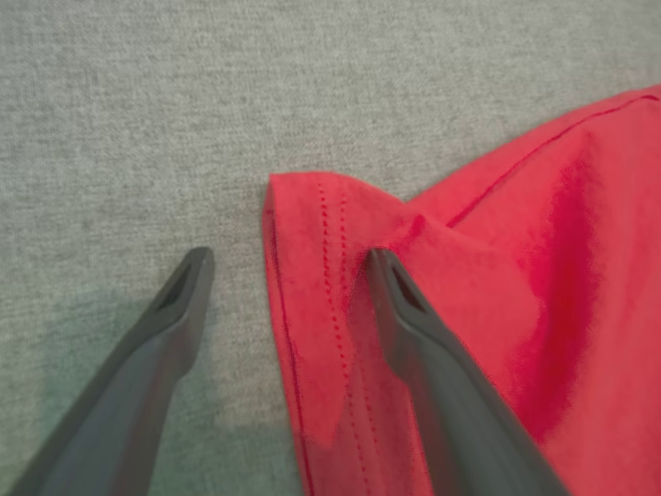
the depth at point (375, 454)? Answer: Approx. 0.097m
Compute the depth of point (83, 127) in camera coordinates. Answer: Approx. 0.082m
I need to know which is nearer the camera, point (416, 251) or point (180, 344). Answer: Point (180, 344)
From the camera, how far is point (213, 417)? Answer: Approx. 0.085m
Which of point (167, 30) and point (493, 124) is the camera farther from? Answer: Point (493, 124)
